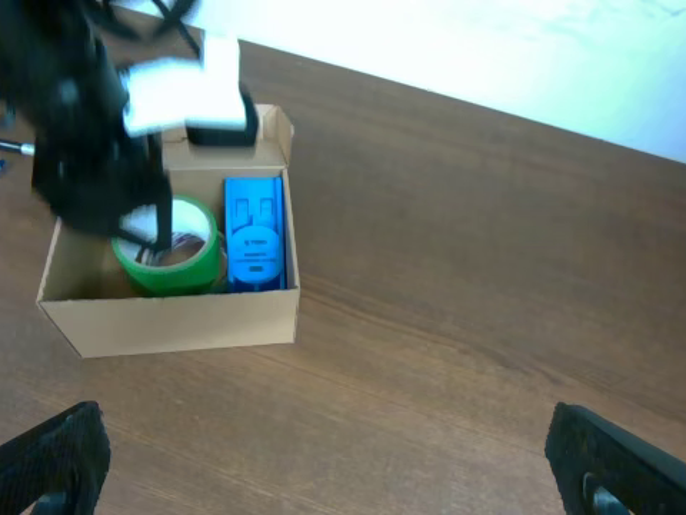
[request] How far off is the blue case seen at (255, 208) from whoever took this picture? Reply in plain English.
[reply] Seen from the camera, the blue case lies at a depth of 17.1 in.
[request] Report fingertip-to-green tape roll range. Reply in plain English.
[reply] Distance from the fingertips to the green tape roll: 12.9 in.
[request] remaining end effector advance to the box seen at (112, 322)? Reply in plain English.
[reply] The approach depth from the fingertips to the box is about 9.3 in.
[request] The gripper must shift which way to line up with the box, left or right? Reply in plain English.
[reply] To grasp the box, the jaws have to slide left.
[request] How much do the fingers need to go left or right to get in line with the blue case? Reply in plain English.
[reply] In the left-right direction, the blue case is displaced from the claw by 2.9 in left.
